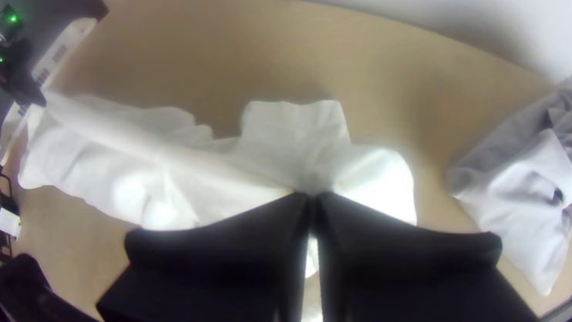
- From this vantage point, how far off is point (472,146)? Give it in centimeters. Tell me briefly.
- Roughly 23.3 cm from the viewpoint.
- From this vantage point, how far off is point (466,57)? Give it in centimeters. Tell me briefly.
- Roughly 27.9 cm from the viewpoint.
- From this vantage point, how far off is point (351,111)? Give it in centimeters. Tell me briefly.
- Roughly 28.0 cm from the viewpoint.
